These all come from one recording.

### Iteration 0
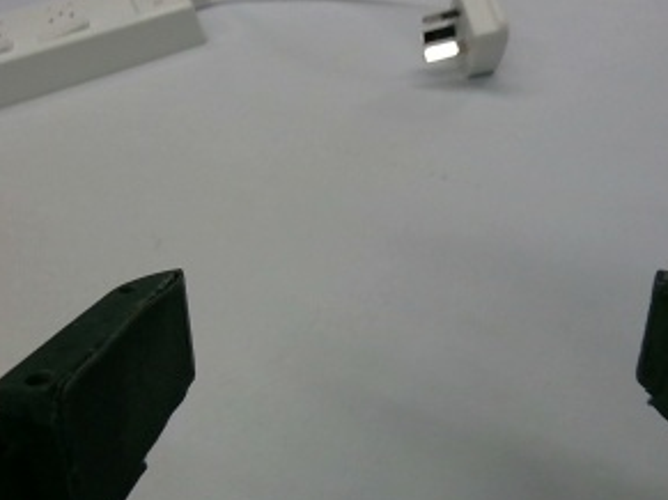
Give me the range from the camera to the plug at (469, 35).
22.8 cm

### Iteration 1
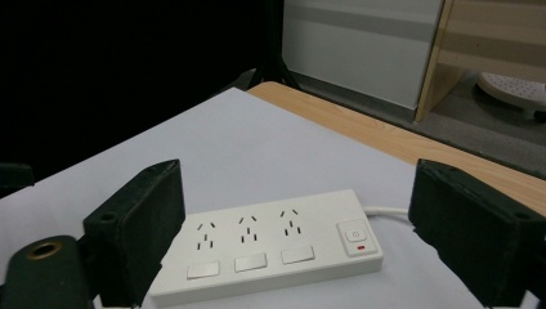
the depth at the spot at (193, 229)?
29.3 cm
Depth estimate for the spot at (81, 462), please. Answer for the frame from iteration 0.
6.4 cm

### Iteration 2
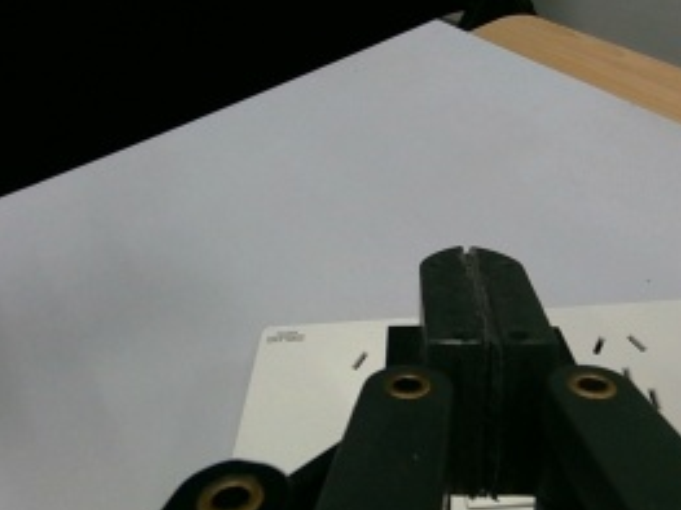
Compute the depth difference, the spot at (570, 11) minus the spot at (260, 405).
128.6 cm
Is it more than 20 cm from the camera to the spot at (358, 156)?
yes
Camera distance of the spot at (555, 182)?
30.1 cm

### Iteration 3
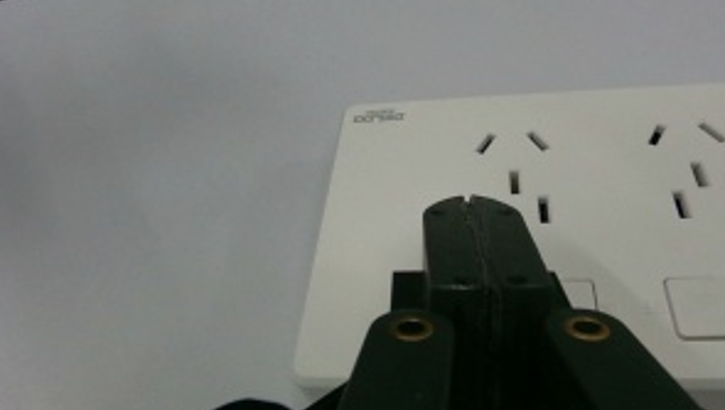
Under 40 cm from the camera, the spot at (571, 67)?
yes

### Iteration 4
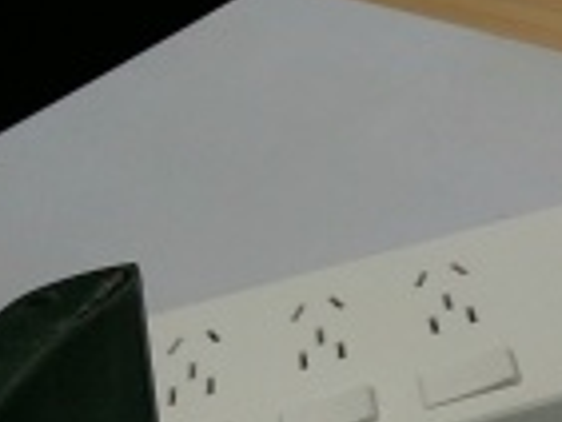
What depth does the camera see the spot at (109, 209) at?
44.5 cm
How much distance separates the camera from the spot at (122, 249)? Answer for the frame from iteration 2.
33.1 cm
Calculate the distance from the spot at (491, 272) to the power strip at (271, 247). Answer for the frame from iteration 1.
21.6 cm
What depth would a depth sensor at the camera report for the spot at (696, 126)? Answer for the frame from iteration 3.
12.9 cm
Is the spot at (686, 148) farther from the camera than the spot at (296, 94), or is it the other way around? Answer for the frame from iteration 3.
the spot at (296, 94)
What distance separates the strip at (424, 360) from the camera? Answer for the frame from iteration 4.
26.8 cm
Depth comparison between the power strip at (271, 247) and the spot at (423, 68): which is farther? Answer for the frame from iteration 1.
the spot at (423, 68)
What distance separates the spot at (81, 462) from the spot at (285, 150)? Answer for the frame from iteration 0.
18.4 cm
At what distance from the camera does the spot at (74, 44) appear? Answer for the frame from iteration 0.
30.3 cm
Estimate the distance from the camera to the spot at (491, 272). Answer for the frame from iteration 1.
6.8 cm
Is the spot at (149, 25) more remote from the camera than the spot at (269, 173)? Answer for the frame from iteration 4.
yes
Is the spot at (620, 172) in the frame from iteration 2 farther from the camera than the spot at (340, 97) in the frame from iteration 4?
no
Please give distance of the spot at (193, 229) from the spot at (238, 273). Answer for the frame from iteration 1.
7.3 cm
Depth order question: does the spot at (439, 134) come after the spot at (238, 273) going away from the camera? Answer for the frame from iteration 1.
yes
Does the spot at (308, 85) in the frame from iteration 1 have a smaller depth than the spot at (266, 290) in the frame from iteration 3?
no
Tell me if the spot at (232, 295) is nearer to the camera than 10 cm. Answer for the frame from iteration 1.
no
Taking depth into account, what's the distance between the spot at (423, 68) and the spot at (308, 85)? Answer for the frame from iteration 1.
67.5 cm
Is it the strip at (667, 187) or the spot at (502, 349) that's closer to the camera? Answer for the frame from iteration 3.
the spot at (502, 349)
